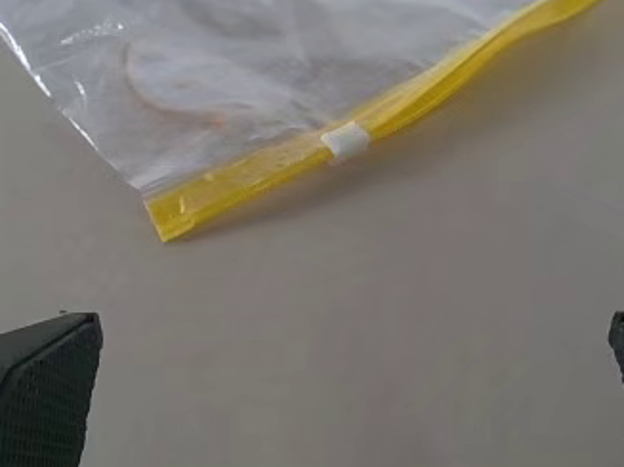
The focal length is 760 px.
Distance (the spot at x=478, y=349, the spot at x=216, y=372) (millimetres):
54
viewer distance to the spot at x=478, y=349 (millimetres):
156
sensor-to-spot at x=411, y=365 distance (millimetres):
153
the spot at x=199, y=304 camera depth (millimetres):
161
measured depth of the spot at x=216, y=372 (millimetres):
149
more distant: the spot at x=382, y=441 or the spot at x=54, y=284:
spot at x=54, y=284
depth to the spot at x=268, y=166 (millimetres):
188
